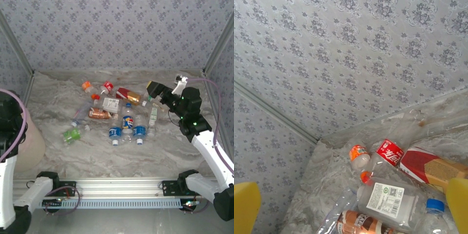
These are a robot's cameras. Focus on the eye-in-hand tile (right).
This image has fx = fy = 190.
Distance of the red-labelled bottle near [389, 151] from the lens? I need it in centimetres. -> 48.0 centimetres or so.
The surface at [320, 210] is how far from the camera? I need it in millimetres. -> It's roughly 611 millimetres from the lens.
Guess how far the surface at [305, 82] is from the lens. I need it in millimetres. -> Roughly 693 millimetres.
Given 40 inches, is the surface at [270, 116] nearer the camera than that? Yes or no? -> yes
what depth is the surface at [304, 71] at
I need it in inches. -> I'd say 25.6 inches.
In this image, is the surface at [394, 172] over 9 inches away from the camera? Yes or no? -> yes
